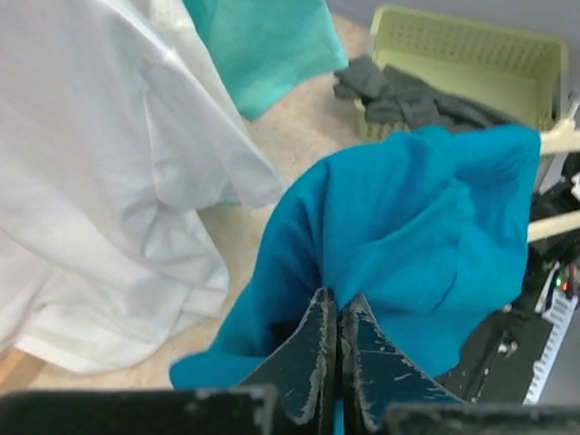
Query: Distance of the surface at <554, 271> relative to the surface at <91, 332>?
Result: 22.9 inches
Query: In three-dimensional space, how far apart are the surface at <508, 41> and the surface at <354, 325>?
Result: 31.2 inches
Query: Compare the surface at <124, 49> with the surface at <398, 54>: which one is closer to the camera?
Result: the surface at <124, 49>
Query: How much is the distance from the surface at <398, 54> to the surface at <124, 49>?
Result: 24.0 inches
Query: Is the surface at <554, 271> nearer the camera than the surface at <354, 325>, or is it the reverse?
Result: the surface at <354, 325>
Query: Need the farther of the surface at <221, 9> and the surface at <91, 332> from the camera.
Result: the surface at <91, 332>
